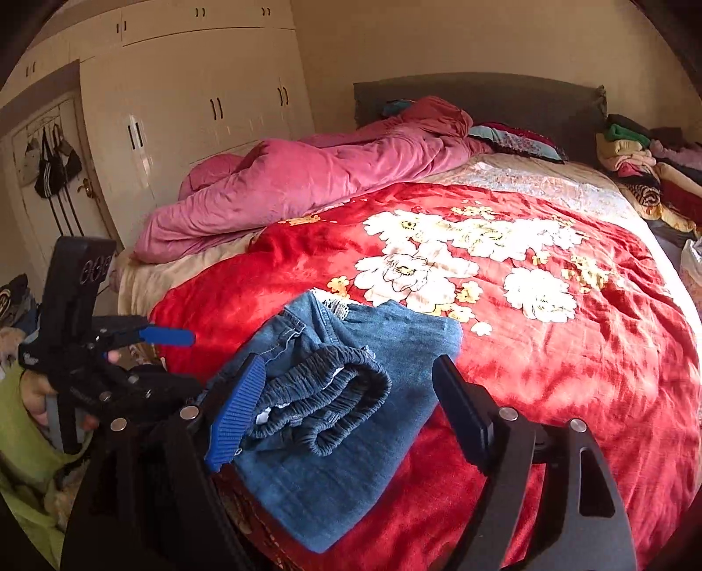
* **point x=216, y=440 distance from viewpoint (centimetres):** 7.0
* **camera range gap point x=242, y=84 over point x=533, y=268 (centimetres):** 153.3
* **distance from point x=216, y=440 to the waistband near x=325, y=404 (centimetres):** 12.5
